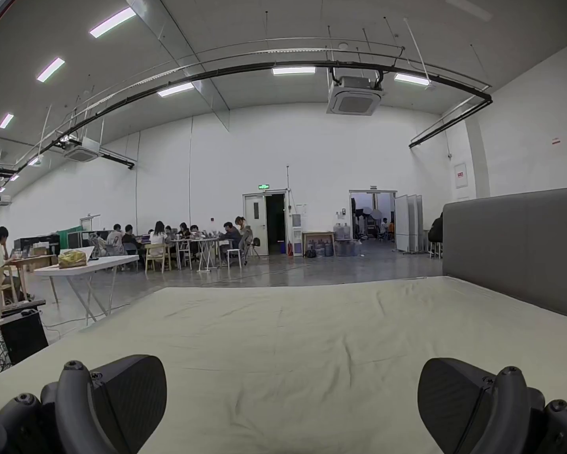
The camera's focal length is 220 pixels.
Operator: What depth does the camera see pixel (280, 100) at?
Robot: Pixel (280, 100) sits about 734.3 cm away.
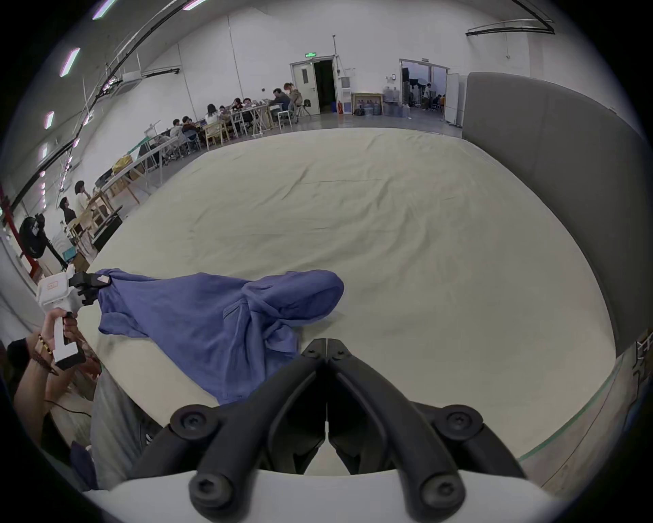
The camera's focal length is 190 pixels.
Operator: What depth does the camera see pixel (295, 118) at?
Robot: Pixel (295, 118) sits about 447.3 cm away.
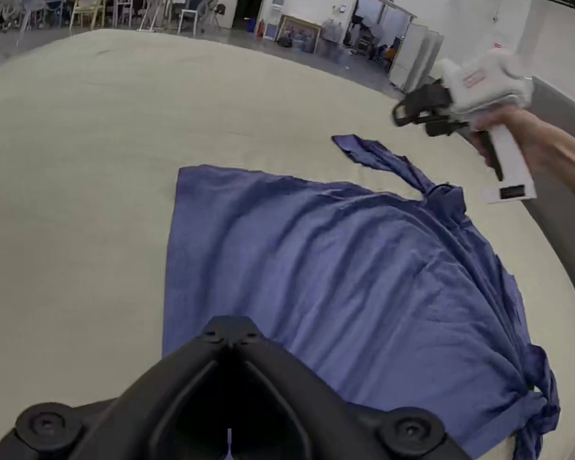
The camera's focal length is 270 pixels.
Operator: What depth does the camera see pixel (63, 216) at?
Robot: Pixel (63, 216) sits about 18.0 cm away.
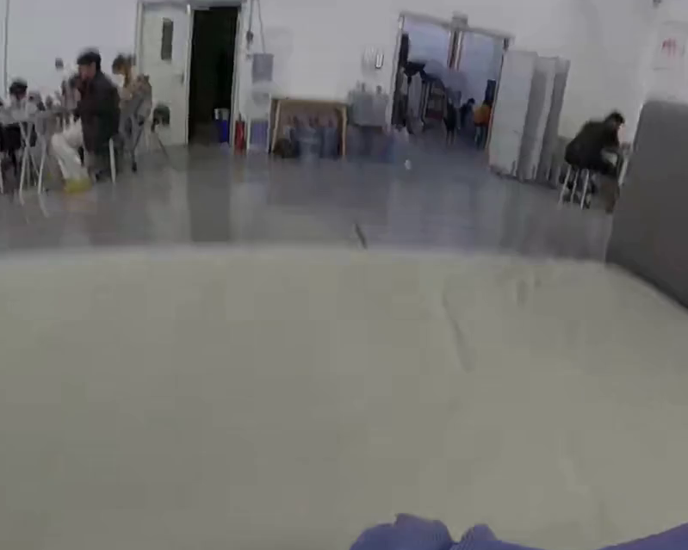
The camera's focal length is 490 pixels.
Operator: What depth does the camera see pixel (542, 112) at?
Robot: Pixel (542, 112) sits about 623.2 cm away.
